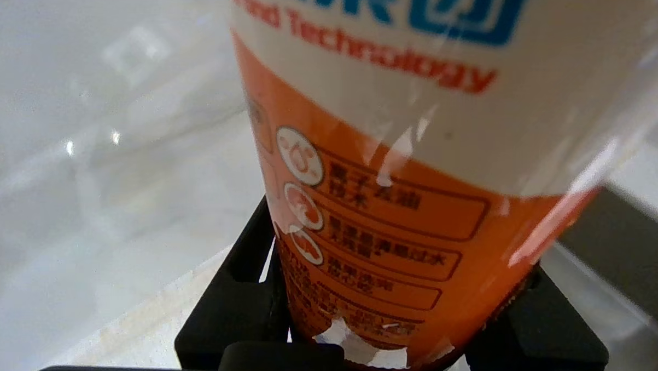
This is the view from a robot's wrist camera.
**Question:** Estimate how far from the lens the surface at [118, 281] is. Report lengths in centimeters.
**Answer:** 50.0 cm

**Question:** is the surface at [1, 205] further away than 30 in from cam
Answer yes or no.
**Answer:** No

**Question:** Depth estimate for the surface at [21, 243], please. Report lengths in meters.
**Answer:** 0.391 m

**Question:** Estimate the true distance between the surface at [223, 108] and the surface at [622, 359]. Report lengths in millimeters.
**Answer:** 682 mm

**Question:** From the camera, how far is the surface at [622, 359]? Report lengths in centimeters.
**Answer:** 51.9 cm

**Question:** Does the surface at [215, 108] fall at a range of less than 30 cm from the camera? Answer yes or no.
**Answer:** No

